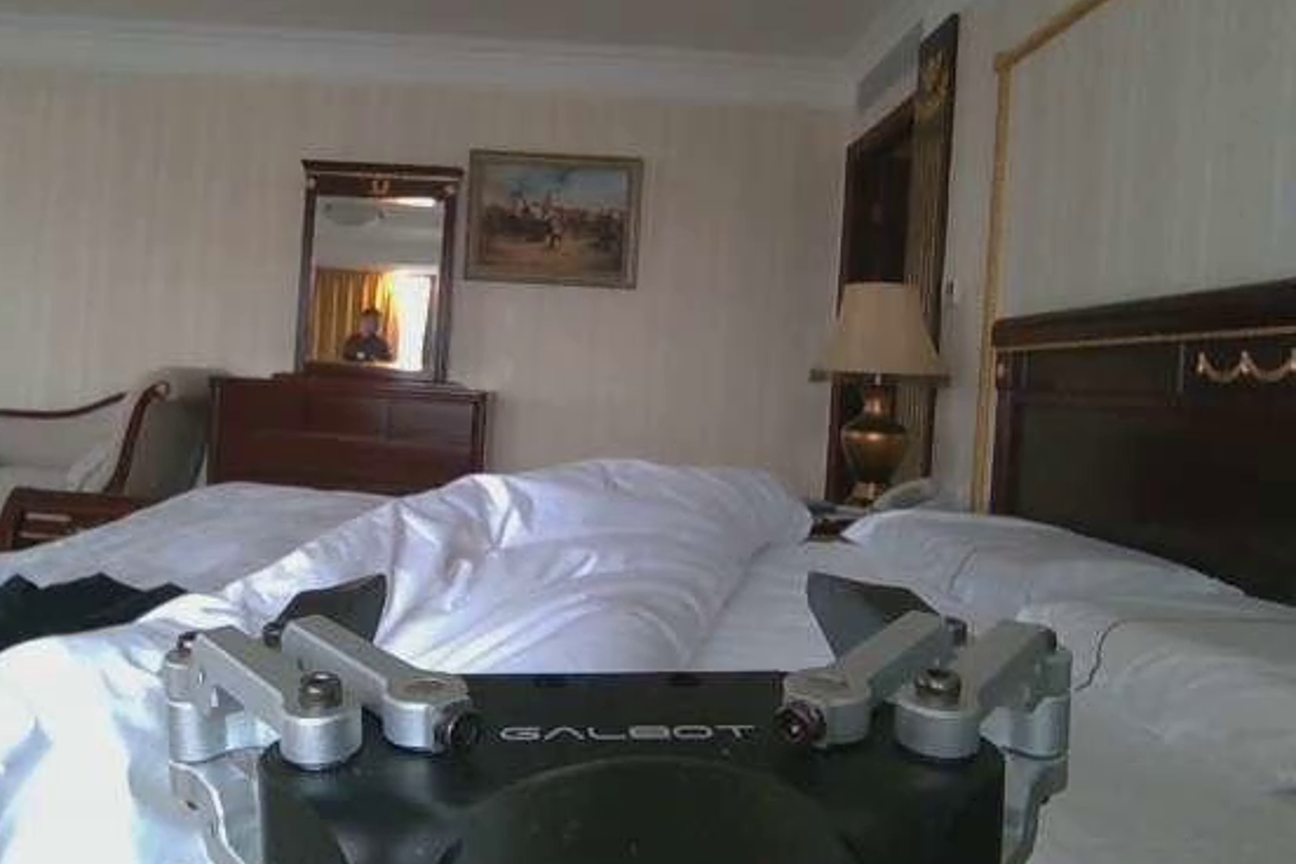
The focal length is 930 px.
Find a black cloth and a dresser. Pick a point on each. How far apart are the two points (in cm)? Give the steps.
Black cloth: at (19, 613), depth ≈ 99.5 cm
Dresser: at (292, 428), depth ≈ 385.6 cm
Offset across the image ≈ 49.6 cm
Depth offset = 385.6 − 99.5 = 286.1 cm
Total distance = √(offset across the image² + depth offset²) = √(49.6² + 286.1²) = 290.4 cm
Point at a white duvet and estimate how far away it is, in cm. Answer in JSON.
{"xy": [5, 804], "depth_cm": 49.5}
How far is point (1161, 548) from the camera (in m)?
1.843
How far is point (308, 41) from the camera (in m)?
4.302
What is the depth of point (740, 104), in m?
4.280
